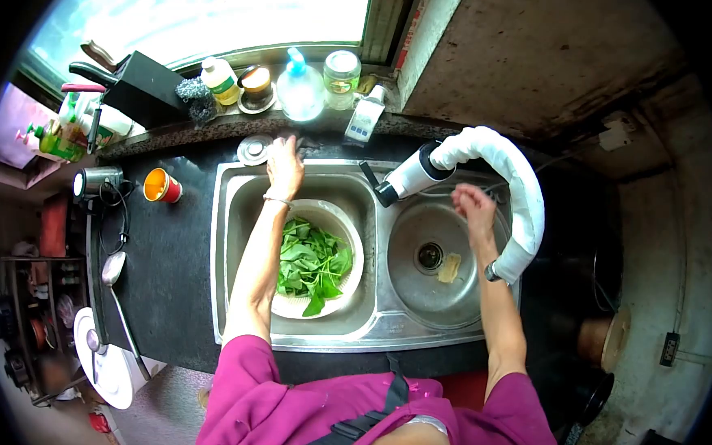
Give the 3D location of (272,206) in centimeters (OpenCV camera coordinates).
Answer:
(-14.0, -2.9, 40.0)

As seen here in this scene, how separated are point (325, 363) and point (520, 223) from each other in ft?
1.525

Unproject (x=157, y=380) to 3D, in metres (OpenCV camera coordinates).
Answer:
(-1.452, 1.099, 1.080)

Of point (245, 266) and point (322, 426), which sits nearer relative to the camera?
point (322, 426)

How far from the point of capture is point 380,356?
0.481 m

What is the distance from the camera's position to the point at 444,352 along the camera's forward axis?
0.499 metres

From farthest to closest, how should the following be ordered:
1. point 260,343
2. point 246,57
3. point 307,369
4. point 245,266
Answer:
point 307,369, point 246,57, point 245,266, point 260,343

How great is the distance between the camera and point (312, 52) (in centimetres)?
43.9

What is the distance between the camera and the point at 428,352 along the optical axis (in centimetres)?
48.7

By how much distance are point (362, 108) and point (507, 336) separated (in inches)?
19.61

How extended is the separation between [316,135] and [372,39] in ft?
0.820

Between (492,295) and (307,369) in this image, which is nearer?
(492,295)

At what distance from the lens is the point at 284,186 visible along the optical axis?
0.416 meters

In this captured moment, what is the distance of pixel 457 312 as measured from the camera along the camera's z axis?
0.588 metres

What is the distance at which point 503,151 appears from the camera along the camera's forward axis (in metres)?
0.193

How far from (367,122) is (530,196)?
362mm

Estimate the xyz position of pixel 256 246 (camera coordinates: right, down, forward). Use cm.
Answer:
(-15.6, 3.6, 36.6)

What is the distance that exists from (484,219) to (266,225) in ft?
1.216

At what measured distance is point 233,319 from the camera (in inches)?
11.57

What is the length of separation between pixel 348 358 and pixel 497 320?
1.033 feet

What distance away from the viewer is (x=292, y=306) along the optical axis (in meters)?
0.585

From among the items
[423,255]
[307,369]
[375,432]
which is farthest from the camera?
[423,255]

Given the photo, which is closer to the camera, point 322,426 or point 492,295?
point 322,426
